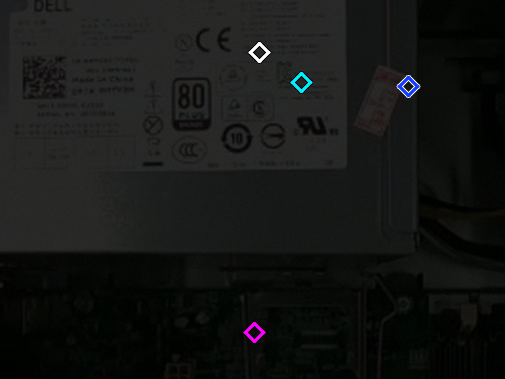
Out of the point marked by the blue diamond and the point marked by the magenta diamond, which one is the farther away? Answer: point marked by the magenta diamond
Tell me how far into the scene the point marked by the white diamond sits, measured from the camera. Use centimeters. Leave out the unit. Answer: 17.6
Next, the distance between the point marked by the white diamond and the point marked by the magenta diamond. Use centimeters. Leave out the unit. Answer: 15.9
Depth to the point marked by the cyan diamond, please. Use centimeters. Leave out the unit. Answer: 17.4
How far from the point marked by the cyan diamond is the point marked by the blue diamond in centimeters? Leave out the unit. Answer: 2.4
